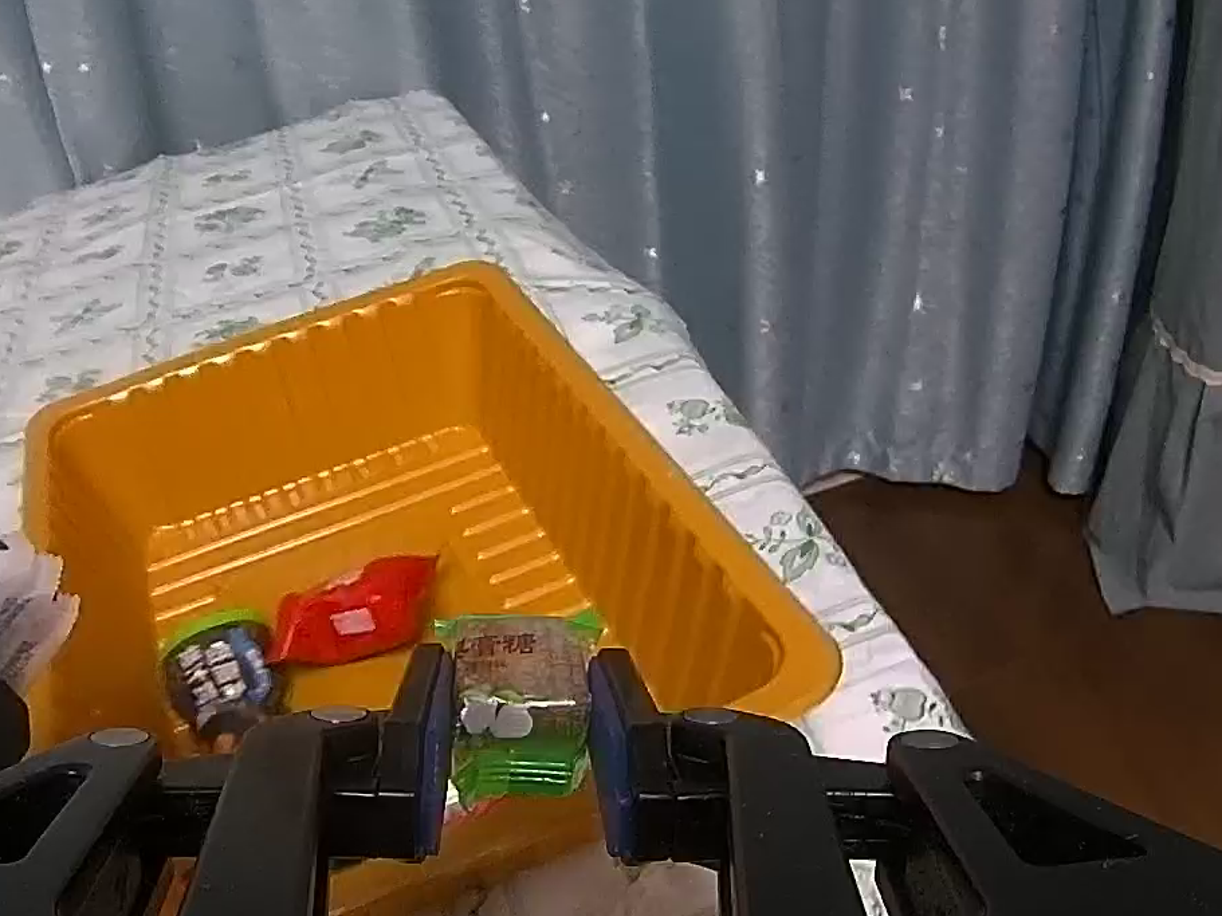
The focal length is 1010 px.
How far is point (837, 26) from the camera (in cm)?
102.0
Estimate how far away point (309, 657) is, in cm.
34.1
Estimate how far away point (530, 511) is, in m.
0.404
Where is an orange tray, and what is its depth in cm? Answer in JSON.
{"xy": [428, 415], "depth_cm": 45.2}
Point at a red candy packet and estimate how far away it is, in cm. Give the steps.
Pixel: (369, 614)
Edges: (275, 638), (429, 590)
Size in the image = √((429 − 275)² + (638 − 590)²) = 161 px
Real size ≈ 5.6 cm
Depth = focal length × real size ÷ size in the image = 1010 × 5.6 ÷ 161 = 35.1 cm
